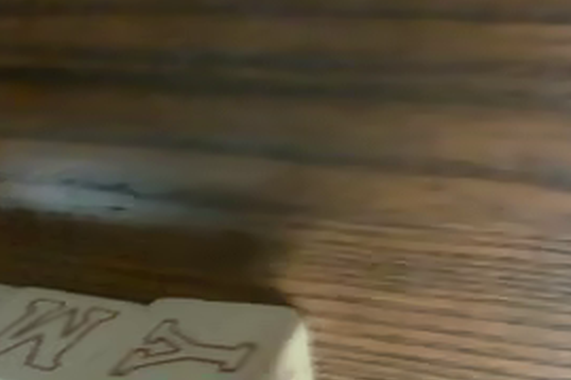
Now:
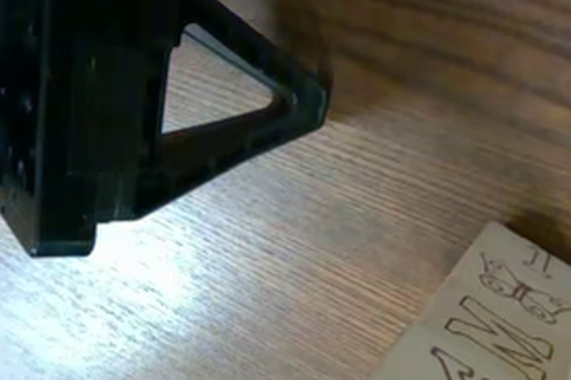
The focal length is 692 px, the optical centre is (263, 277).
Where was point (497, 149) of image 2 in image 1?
out of view
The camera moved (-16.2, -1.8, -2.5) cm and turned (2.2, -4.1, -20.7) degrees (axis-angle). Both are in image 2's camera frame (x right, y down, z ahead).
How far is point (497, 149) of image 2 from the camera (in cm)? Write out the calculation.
Same point in image 1: out of view, so can't triangulate
Estimated depth ~ 19.8 cm
